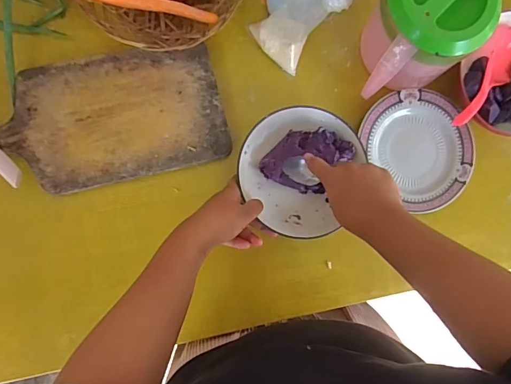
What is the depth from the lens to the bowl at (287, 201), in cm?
57.2
